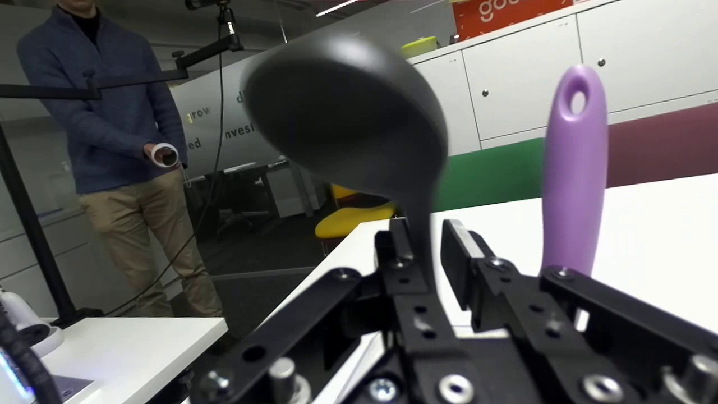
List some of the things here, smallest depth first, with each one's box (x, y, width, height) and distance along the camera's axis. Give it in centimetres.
1. black metal stand: [0, 126, 104, 202], 86.3 cm
2. white cabinet: [578, 0, 140, 112], 130.6 cm
3. white cabinet: [463, 16, 118, 124], 147.5 cm
4. white cabinet: [415, 52, 66, 103], 155.6 cm
5. yellow chair: [401, 36, 37, 23], 177.1 cm
6. yellow chair: [315, 185, 82, 70], 200.2 cm

